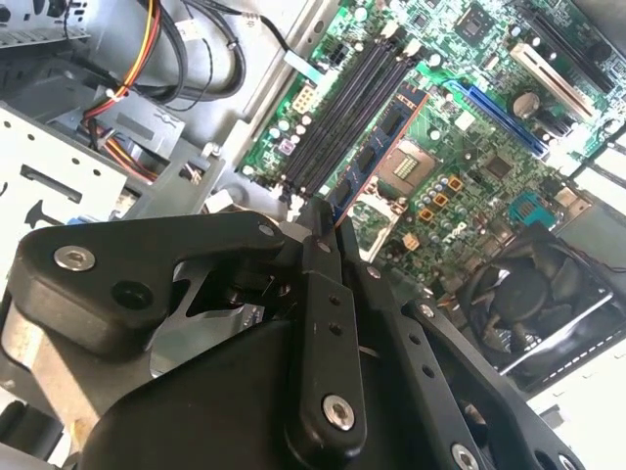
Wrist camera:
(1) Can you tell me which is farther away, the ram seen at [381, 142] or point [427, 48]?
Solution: Point [427, 48], I'd say.
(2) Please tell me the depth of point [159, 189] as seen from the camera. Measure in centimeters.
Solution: 25.2 cm from the camera.
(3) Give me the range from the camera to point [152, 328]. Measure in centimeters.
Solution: Depth: 6.7 cm.
